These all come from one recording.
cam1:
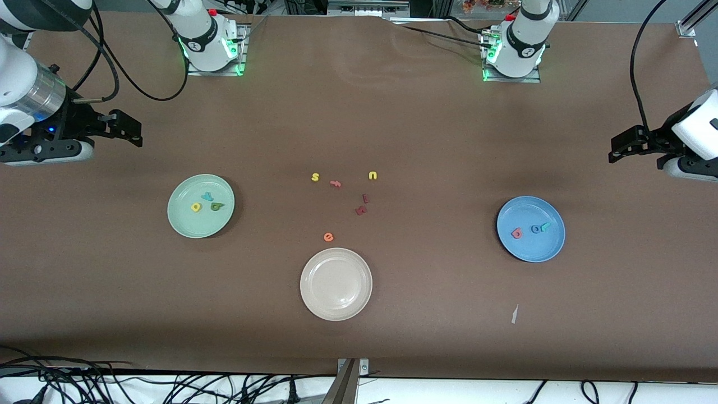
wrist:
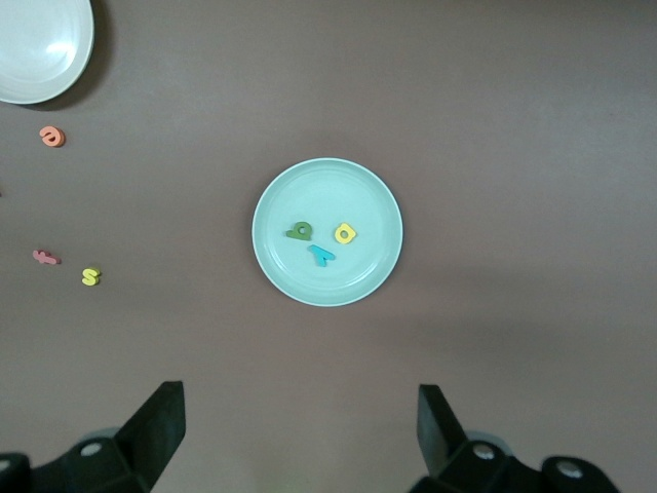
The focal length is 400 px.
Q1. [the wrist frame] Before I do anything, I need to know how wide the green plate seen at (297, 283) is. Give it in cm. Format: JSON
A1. {"estimate_cm": 20.1}

